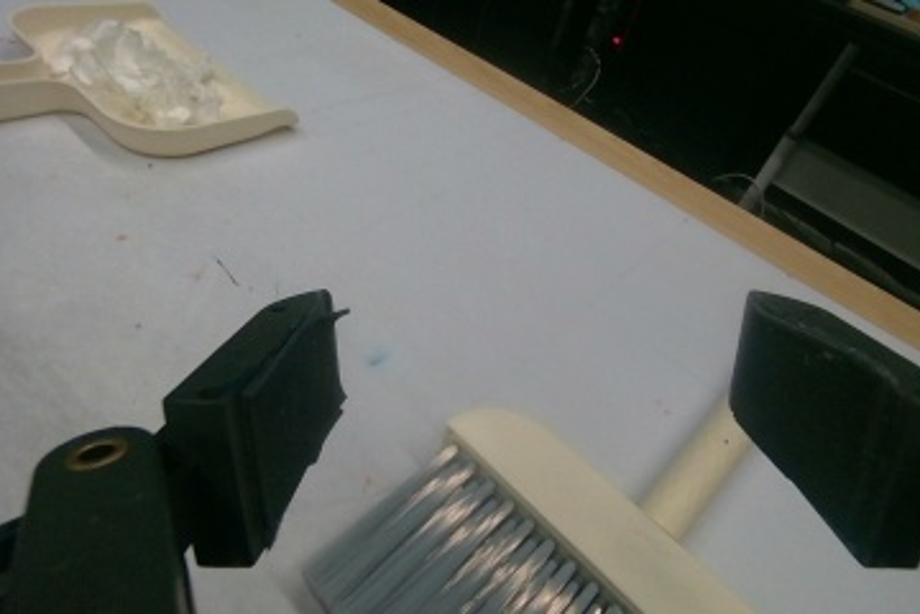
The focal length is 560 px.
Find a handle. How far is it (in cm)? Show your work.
Pixel: (686, 487)
Endpoints: (682, 453), (722, 484)
Size in pixels = √((722 - 682)² + (484 - 453)²) = 51 px
Real size ≈ 2.1 cm
Distance from the camera = focal length · real size / size in pixels = 560 · 2.1 / 51 = 23.1 cm
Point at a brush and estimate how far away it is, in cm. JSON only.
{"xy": [507, 533], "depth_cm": 19.3}
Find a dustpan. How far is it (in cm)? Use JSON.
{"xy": [8, 90], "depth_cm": 30.4}
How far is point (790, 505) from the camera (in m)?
0.247
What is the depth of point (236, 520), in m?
0.068
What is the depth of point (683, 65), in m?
1.675
